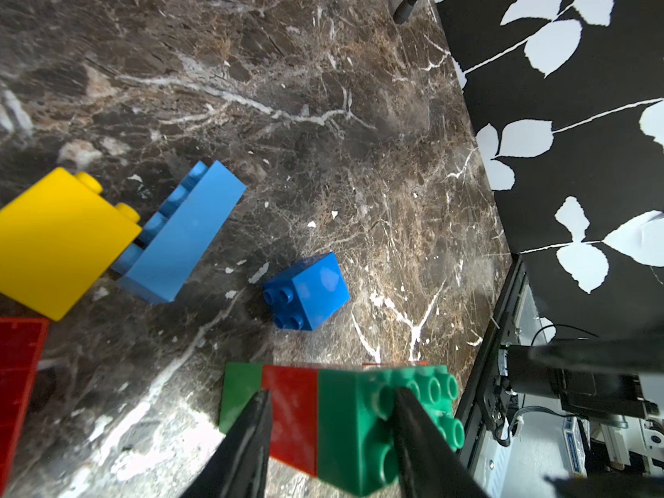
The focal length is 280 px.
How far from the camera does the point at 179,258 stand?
11.8 cm

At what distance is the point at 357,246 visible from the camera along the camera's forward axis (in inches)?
9.88

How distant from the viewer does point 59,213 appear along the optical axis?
0.09 m

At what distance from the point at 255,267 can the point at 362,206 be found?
0.417 feet

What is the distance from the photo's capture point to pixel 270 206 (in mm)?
192

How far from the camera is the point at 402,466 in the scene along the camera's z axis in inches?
3.35

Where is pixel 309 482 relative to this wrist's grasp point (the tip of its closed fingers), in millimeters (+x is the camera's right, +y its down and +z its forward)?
(-13, 92, 86)

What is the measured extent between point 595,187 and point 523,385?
15.56 inches

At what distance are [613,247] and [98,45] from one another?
0.80 meters

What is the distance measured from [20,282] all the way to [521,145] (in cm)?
72.8

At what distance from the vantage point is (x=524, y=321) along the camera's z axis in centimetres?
57.7

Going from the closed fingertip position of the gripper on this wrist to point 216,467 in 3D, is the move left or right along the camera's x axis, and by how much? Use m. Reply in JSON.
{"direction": "left", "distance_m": 0.024}

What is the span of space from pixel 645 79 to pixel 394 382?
0.67 m

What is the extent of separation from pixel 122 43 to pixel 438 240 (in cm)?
34.8

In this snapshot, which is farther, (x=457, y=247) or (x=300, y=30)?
(x=457, y=247)

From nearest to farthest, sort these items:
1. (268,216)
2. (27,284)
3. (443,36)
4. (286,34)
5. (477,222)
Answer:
(27,284) → (268,216) → (286,34) → (477,222) → (443,36)

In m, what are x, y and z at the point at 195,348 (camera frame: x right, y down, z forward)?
(-0.072, 0.048, 0.146)

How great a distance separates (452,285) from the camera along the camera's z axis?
0.38m

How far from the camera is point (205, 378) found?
0.15 metres

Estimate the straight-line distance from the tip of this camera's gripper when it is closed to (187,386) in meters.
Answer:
0.09

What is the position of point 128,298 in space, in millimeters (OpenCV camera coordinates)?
(-95, 21, 129)

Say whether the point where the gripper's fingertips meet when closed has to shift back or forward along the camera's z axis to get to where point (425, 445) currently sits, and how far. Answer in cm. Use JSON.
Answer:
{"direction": "back", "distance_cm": 2.7}

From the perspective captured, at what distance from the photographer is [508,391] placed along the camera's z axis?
415 mm

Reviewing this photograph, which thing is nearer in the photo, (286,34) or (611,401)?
(286,34)

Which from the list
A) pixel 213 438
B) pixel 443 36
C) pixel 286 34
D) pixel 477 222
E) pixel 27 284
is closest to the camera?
pixel 27 284

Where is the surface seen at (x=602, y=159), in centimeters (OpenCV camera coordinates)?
(49.7, -15.5, 51.9)

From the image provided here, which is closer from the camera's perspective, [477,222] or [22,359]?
[22,359]
